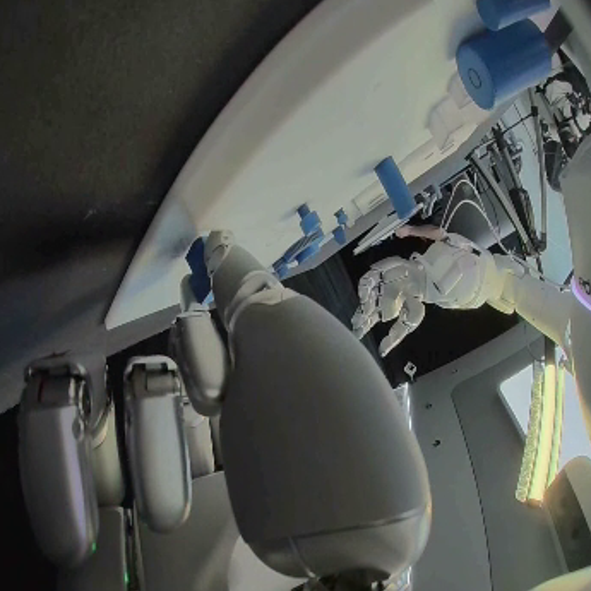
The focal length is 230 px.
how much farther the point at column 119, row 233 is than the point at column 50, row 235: 31 mm.
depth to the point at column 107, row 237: 78 mm.
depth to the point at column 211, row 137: 73 mm.
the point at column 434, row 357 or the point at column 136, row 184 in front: The point at column 136, row 184.
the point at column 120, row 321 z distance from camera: 152 mm.
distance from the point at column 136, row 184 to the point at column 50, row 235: 37 mm.
